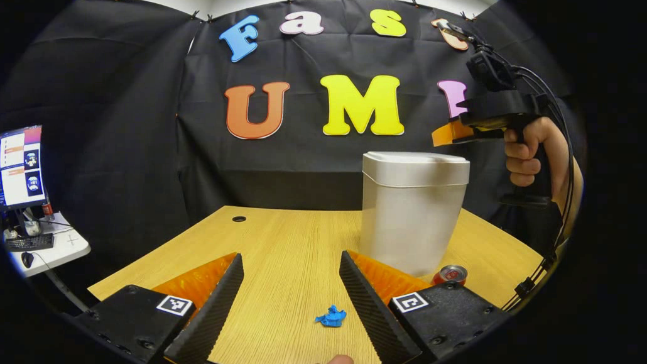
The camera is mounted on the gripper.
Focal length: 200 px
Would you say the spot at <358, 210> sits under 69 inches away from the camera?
Yes.
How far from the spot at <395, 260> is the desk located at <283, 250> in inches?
10.6
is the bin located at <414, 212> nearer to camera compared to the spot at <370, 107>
Yes.
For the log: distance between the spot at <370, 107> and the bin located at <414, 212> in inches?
22.9
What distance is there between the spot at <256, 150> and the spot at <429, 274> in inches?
30.1
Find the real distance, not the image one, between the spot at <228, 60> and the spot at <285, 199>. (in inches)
31.3
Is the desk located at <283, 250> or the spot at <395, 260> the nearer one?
spot at <395, 260>
